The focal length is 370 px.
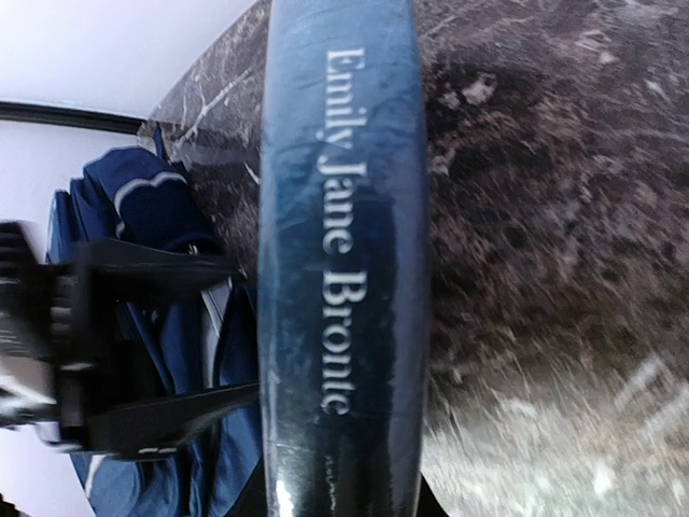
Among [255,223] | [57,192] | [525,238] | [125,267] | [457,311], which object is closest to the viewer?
[525,238]

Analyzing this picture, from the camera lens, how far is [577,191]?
4.35 inches

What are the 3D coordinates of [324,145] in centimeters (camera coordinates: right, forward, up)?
(-0.2, 5.7, 1.8)

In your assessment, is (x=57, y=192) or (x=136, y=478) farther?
(x=57, y=192)

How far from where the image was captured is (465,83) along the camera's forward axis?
14.3 centimetres

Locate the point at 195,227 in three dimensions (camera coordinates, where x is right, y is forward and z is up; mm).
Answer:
(-119, 299, 27)

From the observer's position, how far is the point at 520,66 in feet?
0.404

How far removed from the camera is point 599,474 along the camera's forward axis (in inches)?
3.77

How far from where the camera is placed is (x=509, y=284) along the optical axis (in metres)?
0.131

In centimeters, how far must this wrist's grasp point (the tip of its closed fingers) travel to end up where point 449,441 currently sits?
7.9

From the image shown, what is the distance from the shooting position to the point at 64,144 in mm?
562

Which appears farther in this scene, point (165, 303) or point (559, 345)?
point (165, 303)

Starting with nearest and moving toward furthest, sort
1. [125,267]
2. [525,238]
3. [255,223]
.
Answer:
[525,238], [125,267], [255,223]

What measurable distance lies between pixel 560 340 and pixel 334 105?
0.114m

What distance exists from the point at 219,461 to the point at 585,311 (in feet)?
0.769

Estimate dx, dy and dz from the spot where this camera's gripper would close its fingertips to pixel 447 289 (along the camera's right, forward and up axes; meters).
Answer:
(0.047, 0.058, 0.039)

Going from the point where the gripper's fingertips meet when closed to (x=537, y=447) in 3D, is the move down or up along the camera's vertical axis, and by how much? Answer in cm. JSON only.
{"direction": "down", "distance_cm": 2.1}

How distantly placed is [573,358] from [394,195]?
0.104 metres

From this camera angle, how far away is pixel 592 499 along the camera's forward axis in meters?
0.095

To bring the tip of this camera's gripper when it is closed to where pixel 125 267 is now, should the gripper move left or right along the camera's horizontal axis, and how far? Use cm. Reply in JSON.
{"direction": "left", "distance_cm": 10.7}

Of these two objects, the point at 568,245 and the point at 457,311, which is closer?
the point at 568,245

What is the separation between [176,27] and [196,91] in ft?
0.297

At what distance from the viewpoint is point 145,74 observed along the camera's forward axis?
0.464 meters

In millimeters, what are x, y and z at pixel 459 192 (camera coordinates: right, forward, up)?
(52, 147, 28)

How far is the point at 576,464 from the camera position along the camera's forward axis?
0.338ft

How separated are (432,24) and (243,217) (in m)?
0.192

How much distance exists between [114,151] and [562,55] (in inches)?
15.23
